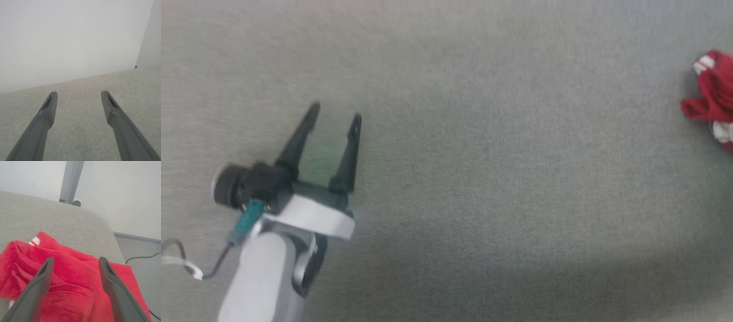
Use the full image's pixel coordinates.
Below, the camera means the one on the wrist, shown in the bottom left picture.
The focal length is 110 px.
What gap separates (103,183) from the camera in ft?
1.82

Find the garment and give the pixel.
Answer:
(74, 286)

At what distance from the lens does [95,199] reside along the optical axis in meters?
0.62

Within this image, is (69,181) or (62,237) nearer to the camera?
(62,237)

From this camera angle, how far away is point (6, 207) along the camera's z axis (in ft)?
0.87

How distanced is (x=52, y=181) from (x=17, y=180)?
13.2 centimetres

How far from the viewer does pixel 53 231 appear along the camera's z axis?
0.26 metres

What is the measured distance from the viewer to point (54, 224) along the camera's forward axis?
11.00 inches

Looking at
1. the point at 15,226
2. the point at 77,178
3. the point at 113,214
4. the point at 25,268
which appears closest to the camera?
the point at 25,268

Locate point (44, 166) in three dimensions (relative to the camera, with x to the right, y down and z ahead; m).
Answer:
(-0.132, -0.273, 0.389)

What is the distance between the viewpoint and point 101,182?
551mm

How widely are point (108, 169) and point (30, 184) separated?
355 mm

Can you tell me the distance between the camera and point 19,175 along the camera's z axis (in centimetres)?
39.1

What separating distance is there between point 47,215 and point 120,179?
1.457 feet

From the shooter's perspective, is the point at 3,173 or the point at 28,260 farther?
the point at 3,173

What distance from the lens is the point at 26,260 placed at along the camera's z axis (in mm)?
159

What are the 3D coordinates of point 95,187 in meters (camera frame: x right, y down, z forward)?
(0.078, -0.276, 0.564)

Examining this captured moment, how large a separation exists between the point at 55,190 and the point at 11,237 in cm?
33.4
